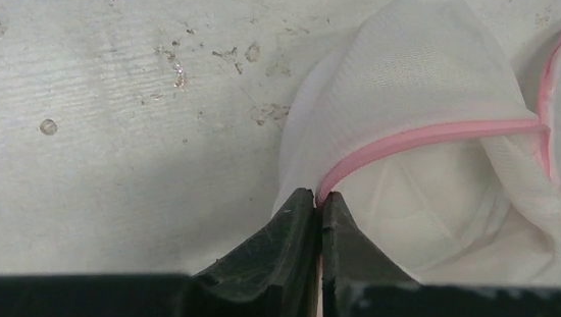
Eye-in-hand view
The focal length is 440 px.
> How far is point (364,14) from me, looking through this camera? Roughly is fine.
It's 25 centimeters away.
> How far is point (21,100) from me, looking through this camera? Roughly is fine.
It's 21 centimeters away.
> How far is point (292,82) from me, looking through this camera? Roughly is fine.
It's 24 centimeters away.
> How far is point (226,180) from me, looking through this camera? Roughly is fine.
It's 23 centimeters away.
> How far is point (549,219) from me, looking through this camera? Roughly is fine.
It's 21 centimeters away.
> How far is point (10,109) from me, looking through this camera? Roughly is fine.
It's 20 centimeters away.
